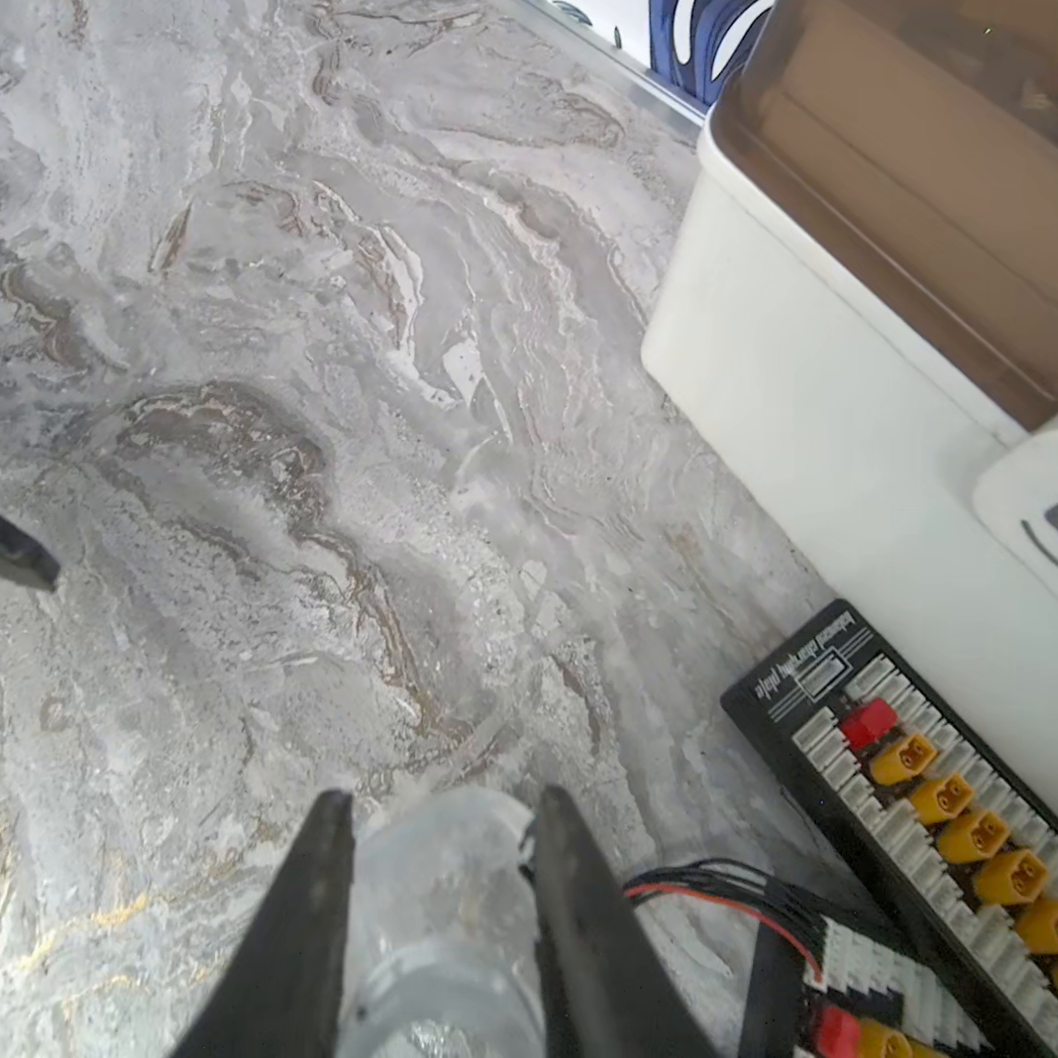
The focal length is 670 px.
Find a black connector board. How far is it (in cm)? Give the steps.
Location: (857, 733)
Endpoints: (894, 919), (1032, 791)
Span in pixels = √((1032 − 894)² + (919 − 791)²) = 188 px
Physical span ≈ 6.8 cm
Distance = focal length × physical span / span in pixels = 670 × 6.8 / 188 = 24.2 cm
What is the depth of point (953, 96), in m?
0.17
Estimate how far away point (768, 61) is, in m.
0.21
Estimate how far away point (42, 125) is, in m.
0.42
